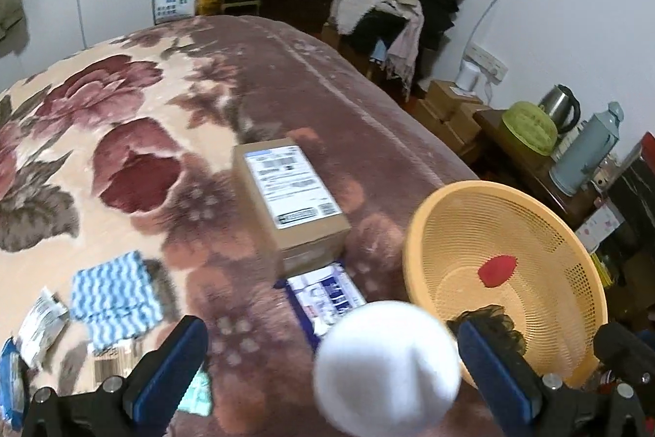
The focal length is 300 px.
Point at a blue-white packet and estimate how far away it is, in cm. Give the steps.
Location: (325, 297)
Edge pixels: (297, 316), (355, 286)
Size in pixels = √((355 - 297)² + (316 - 286)²) = 65 px
Real size ≈ 7.4 cm
Distance from the camera = focal length · real size / size in pixels = 300 · 7.4 / 65 = 34.2 cm
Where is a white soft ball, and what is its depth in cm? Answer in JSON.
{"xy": [386, 370], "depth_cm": 17.5}
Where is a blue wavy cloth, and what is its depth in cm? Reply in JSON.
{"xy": [115, 299], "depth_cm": 26.5}
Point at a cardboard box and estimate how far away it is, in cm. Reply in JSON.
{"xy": [288, 197], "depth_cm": 33.6}
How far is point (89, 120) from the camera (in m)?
0.450
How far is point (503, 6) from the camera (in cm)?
101.0
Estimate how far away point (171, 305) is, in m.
0.299
